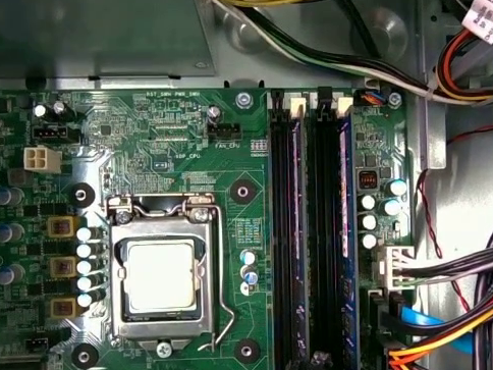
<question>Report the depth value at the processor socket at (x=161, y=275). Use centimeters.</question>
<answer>18.4 centimeters.</answer>
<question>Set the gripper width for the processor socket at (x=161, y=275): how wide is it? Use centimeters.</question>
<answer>3.0 centimeters.</answer>
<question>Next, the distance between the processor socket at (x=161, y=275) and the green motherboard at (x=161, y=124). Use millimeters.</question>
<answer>71 millimeters.</answer>
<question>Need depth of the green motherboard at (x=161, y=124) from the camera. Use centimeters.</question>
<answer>19.0 centimeters.</answer>
